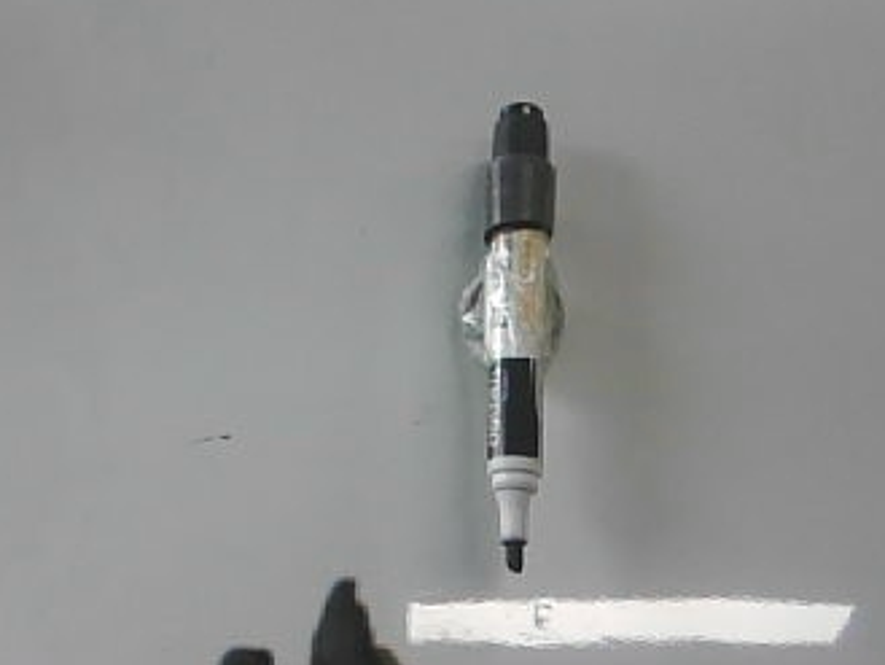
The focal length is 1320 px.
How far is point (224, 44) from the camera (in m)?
0.410
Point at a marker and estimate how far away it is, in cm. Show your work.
Location: (512, 310)
Edge pixels: (512, 106), (512, 569)
Size in pixels = 569 − 106 = 463 px
Real size ≈ 13.6 cm
Depth = focal length × real size / size in pixels = 1320 × 13.6 / 463 = 38.8 cm
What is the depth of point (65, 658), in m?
0.370
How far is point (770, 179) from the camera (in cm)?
39.9
